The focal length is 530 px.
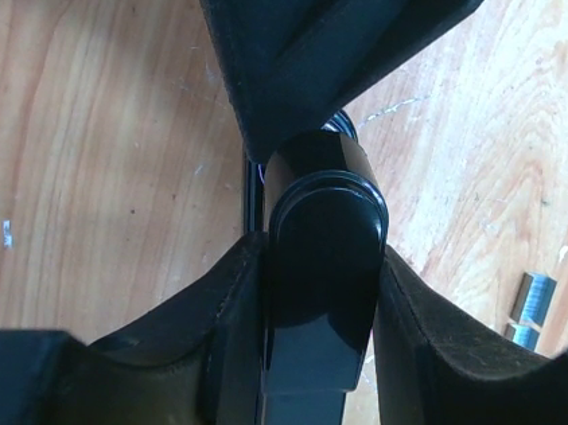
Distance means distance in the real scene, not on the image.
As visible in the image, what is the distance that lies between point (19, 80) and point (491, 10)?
0.170 metres

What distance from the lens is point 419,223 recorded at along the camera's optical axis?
0.208 m

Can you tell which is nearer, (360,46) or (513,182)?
(360,46)

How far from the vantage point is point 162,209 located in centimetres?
19.0

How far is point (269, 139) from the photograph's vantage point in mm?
143

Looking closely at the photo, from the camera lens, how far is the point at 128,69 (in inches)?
6.98

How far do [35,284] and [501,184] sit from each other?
0.590 ft

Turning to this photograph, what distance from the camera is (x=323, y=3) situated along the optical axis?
0.114m

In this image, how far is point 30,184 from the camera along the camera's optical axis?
0.592 feet

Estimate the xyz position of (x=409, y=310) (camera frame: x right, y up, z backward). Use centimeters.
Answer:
(2.3, -1.7, -9.4)

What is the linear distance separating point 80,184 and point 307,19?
4.15 inches

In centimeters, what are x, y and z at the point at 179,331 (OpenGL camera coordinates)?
(-1.6, -1.8, -8.4)

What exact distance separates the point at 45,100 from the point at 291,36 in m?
0.097

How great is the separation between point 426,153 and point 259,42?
0.342 feet

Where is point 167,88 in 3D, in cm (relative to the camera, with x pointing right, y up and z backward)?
(-4.0, 4.3, -18.1)

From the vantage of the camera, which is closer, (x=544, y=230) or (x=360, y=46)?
(x=360, y=46)

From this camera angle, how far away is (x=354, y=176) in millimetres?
114

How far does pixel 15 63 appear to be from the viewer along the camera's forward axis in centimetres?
17.1

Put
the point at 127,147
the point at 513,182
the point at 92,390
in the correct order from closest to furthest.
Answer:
1. the point at 92,390
2. the point at 127,147
3. the point at 513,182

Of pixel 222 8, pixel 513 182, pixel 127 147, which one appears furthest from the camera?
pixel 513 182

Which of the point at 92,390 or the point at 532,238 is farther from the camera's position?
the point at 532,238

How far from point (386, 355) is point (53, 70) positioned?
13.8cm

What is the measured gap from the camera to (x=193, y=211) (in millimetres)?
192
